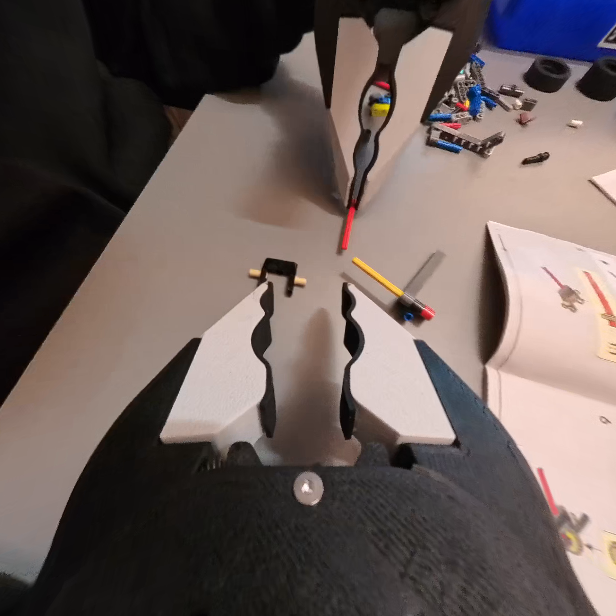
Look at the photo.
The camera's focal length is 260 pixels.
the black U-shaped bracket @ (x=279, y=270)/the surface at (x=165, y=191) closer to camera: The black U-shaped bracket @ (x=279, y=270).
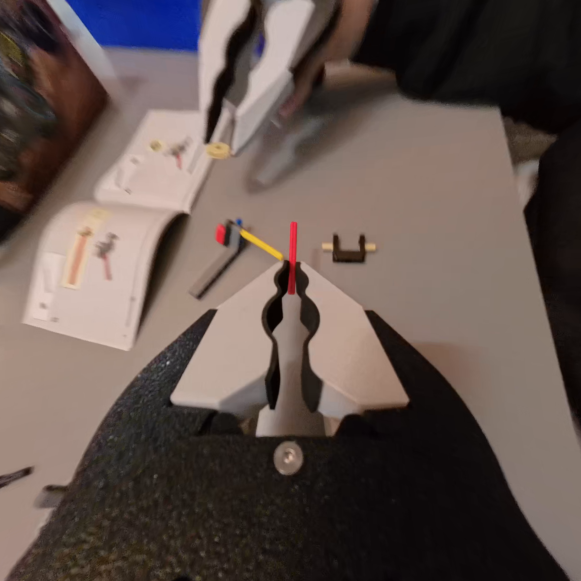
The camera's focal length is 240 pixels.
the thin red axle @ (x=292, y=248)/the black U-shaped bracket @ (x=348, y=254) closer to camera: The thin red axle.
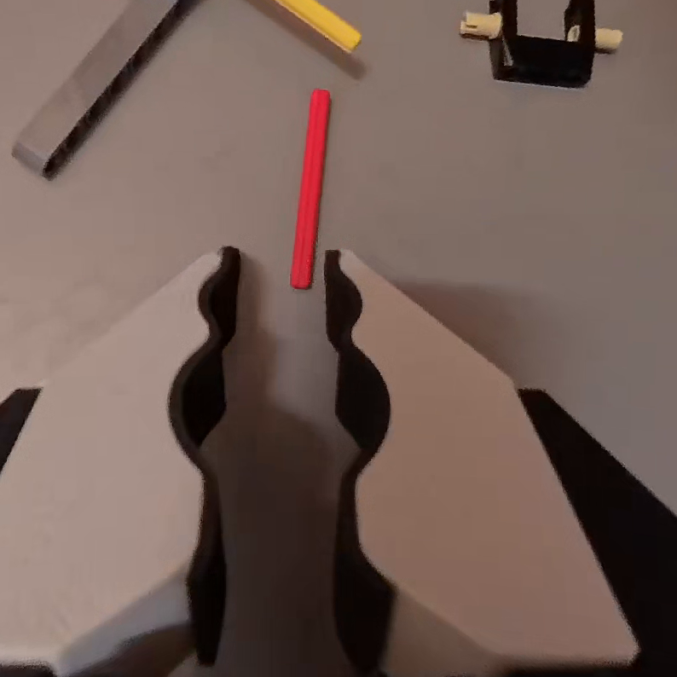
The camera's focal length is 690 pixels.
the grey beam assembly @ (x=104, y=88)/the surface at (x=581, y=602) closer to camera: The surface at (x=581, y=602).
